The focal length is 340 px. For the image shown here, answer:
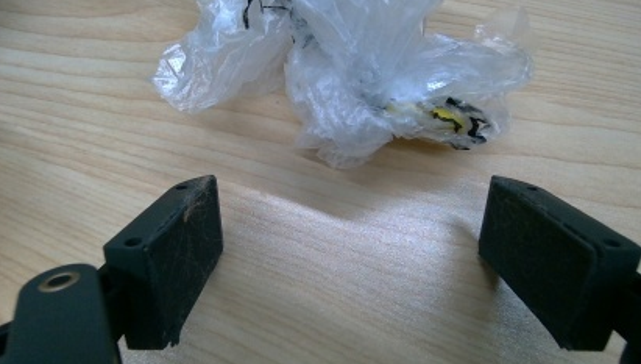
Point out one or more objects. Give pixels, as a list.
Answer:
- crumpled clear plastic wrapper (368, 75)

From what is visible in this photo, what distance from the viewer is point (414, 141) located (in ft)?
0.388

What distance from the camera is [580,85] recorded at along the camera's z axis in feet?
0.426

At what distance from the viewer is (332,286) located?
0.314 ft

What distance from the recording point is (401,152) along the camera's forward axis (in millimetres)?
116

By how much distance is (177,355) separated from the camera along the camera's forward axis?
88 mm

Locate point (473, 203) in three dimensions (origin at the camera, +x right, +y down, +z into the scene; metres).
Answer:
(0.049, 0.007, 0.107)

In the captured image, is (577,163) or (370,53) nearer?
(370,53)

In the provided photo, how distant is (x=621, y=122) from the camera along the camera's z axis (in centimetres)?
12.2

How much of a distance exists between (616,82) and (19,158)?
0.726 ft

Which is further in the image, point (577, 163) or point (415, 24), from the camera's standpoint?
point (577, 163)

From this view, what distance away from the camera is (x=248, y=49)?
94mm

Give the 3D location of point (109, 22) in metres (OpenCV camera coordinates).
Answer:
(-0.092, -0.069, 0.148)

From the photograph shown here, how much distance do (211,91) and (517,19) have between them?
137 millimetres

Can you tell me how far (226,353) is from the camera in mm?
88

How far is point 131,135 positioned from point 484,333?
0.128 meters
